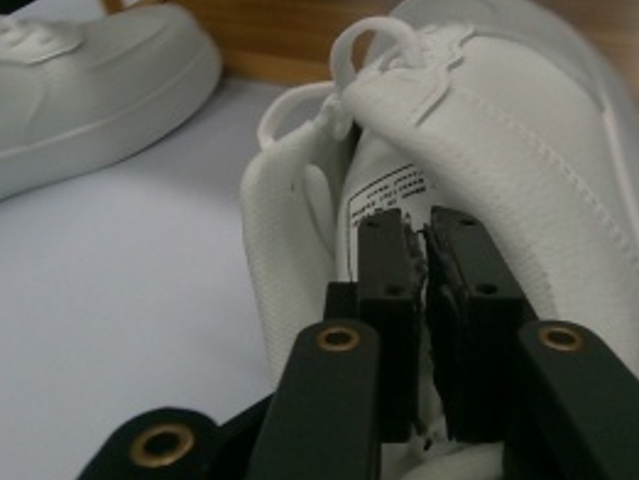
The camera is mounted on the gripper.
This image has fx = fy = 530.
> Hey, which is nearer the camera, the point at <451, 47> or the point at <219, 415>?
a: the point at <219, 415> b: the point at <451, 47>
b
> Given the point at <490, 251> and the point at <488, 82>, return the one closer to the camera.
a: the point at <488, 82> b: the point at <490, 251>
b
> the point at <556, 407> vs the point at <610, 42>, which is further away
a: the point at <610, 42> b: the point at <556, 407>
a
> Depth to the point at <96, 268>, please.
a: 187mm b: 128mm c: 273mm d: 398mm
c
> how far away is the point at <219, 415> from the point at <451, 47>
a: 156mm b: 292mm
a
